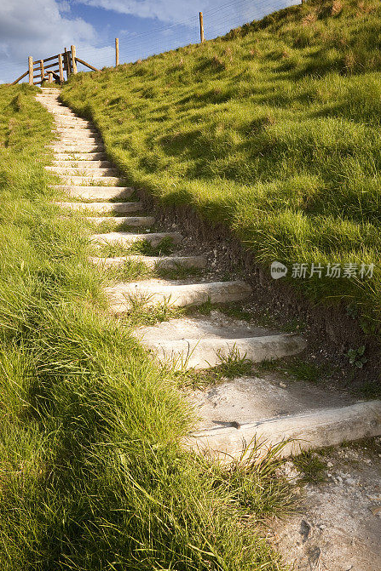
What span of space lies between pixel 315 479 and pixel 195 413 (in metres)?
0.67

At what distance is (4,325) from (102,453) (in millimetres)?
1243

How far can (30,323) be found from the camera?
2503 millimetres

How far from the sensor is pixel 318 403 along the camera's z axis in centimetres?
241

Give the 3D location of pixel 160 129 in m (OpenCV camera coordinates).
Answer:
(-0.64, -3.31, 7.83)

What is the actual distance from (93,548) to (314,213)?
3.09m

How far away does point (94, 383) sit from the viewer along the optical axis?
2.00 m

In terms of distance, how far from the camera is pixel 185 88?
9.79 metres

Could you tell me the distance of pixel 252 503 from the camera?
1.74 m

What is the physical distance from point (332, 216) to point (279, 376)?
1.51 m

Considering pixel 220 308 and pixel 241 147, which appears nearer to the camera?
pixel 220 308

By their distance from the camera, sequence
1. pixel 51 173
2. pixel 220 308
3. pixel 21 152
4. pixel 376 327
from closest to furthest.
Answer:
pixel 376 327 → pixel 220 308 → pixel 51 173 → pixel 21 152

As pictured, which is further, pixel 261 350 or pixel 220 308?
pixel 220 308

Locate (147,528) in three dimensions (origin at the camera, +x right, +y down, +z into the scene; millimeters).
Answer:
(-157, 869, 1377)

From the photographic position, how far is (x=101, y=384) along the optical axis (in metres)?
1.96

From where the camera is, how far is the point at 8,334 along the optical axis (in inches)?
95.8

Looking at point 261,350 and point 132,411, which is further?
point 261,350

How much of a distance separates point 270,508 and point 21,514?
1045mm

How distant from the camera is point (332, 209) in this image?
11.3ft

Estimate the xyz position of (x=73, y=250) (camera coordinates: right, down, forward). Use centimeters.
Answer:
(-114, -34, 361)

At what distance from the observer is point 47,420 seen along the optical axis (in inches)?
76.0

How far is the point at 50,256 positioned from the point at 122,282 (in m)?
0.73

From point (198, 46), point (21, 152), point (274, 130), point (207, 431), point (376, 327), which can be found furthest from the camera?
point (198, 46)
